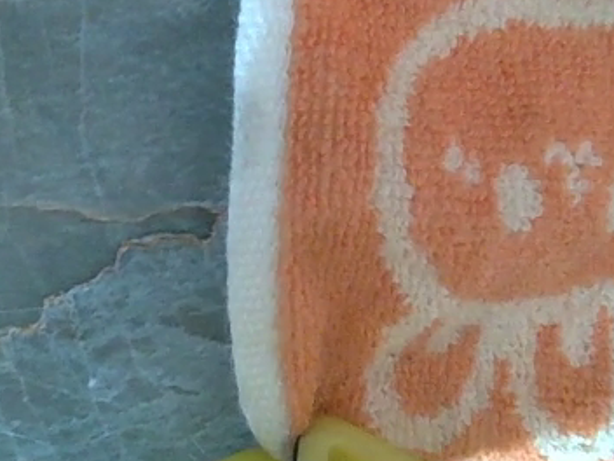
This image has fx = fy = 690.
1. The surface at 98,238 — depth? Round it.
About 9 cm.
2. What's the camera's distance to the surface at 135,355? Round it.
9 cm from the camera.
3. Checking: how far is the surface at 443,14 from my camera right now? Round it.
Roughly 8 cm from the viewpoint.
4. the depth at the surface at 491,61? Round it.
That's 8 cm.
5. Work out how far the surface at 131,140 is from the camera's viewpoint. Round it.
Maybe 8 cm.
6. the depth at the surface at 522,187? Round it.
I'd say 9 cm.
